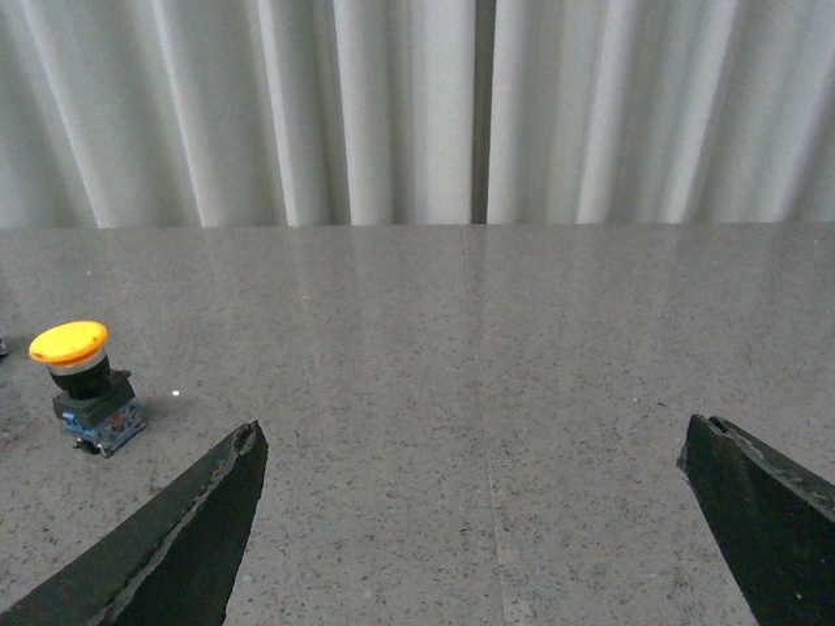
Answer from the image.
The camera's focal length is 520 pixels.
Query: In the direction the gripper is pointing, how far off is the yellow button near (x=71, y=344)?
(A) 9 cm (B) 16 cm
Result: (B) 16 cm
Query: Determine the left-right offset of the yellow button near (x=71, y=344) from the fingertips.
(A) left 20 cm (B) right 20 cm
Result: (A) left 20 cm
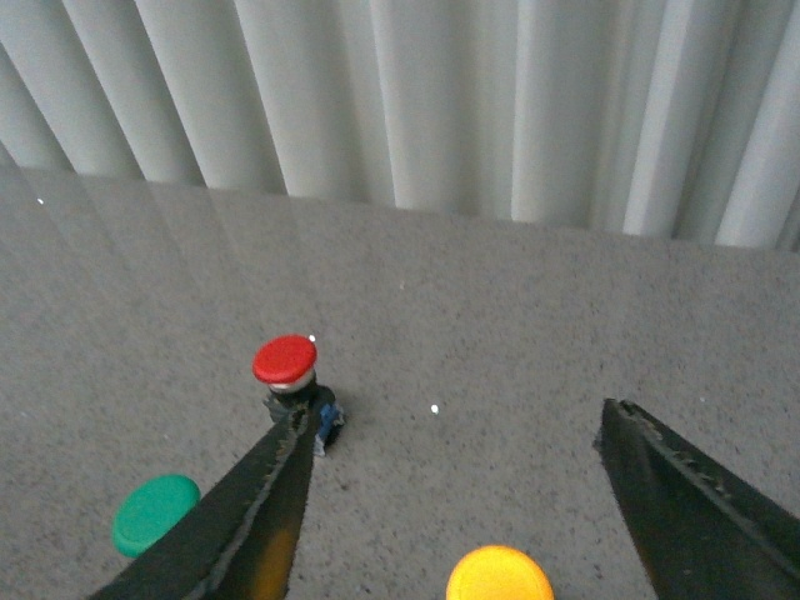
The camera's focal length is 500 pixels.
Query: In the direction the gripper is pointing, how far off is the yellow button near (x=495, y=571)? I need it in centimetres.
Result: 3 cm
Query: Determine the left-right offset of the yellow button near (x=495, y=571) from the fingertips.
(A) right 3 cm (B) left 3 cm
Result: (A) right 3 cm
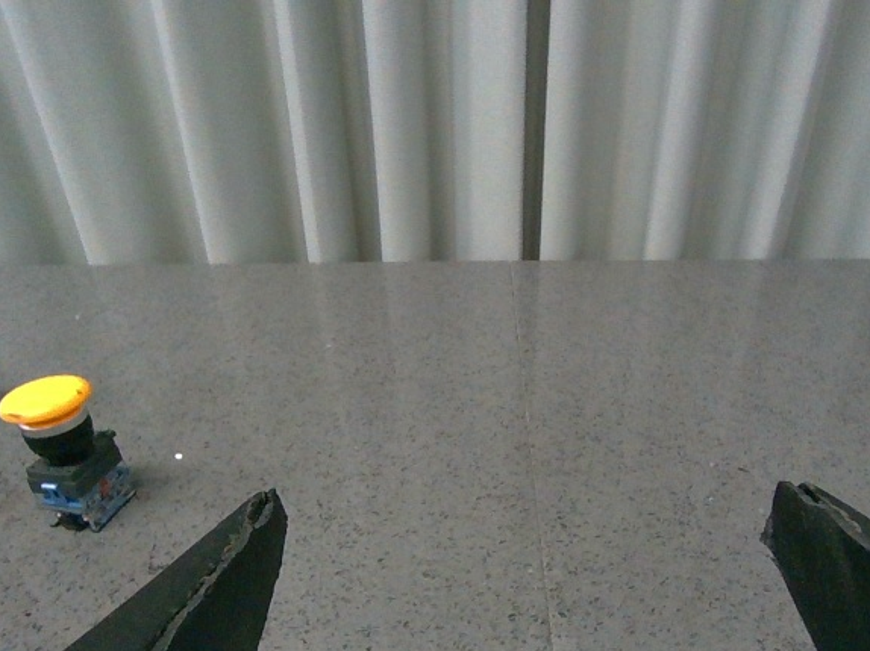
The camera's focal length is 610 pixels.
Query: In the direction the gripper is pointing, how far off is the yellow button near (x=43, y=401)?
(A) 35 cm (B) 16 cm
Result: (B) 16 cm
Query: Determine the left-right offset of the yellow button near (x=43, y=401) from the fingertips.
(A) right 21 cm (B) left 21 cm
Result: (B) left 21 cm
